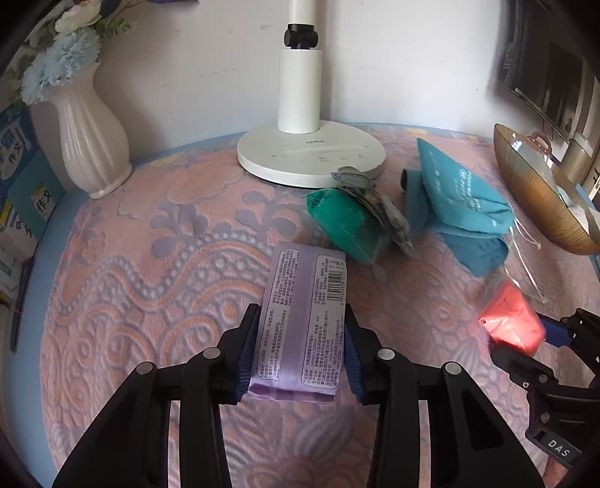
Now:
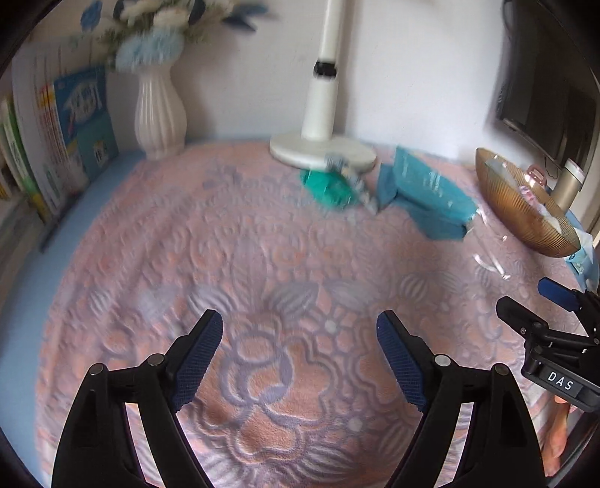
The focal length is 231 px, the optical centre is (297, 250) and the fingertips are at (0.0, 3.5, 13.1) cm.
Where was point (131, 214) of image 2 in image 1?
[78, 312]
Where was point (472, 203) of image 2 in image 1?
[510, 211]
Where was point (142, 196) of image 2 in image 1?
[85, 275]
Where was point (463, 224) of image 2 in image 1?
[500, 237]
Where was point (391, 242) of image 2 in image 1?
[436, 301]
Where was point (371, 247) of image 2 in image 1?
[414, 318]
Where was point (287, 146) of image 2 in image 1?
[262, 152]
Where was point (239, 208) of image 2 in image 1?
[211, 288]
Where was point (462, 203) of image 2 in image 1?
[501, 212]
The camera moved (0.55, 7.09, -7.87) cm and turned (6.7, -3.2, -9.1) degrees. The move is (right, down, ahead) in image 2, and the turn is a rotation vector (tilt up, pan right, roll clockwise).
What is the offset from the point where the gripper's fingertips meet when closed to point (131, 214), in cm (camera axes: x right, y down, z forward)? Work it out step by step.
Same point in image 1: (78, 312)
Lens distortion: too large to triangulate
Estimated depth ≈ 19.3 cm
Right of the camera ≈ -17.3 cm
Down from the camera ≈ -3.8 cm
Offset = (right, down, depth) - fingertips = (-17.3, -3.8, 19.3) - (0.0, 3.5, 13.1) = (-17.3, -7.3, 6.2) cm
Is that point where the fingertips would close? no
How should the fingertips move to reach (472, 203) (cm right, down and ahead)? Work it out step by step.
Same point in image 1: (510, 211)
Lens distortion: too large to triangulate
Estimated depth ≈ 22.0 cm
Right of the camera ≈ 21.7 cm
Down from the camera ≈ -5.8 cm
Offset = (right, down, depth) - fingertips = (21.7, -5.8, 22.0) - (0.0, 3.5, 13.1) = (21.7, -9.3, 8.9) cm
Is that point where the fingertips would close? no
